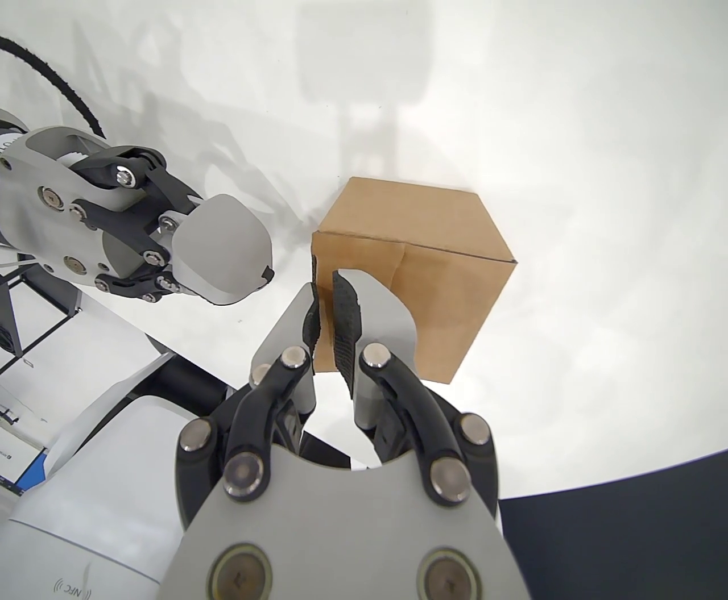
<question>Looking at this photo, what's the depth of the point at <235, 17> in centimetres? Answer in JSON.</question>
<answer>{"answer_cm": 13.5}</answer>
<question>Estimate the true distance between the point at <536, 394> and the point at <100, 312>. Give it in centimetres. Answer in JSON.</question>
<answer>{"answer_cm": 173.8}</answer>
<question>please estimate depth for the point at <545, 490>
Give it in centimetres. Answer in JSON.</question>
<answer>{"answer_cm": 36.1}</answer>
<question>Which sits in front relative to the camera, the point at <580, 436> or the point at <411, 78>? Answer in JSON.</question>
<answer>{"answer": "point at <411, 78>"}</answer>
